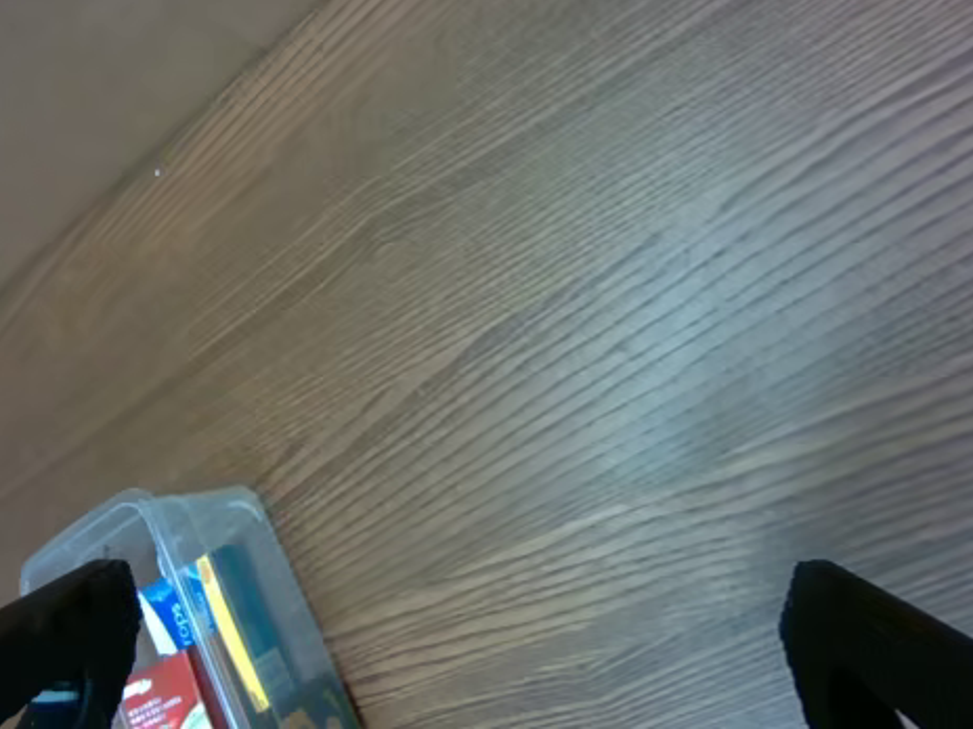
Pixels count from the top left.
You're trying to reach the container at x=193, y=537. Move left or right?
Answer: Left
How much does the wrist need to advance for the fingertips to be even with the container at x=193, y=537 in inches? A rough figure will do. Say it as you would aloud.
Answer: Ten inches
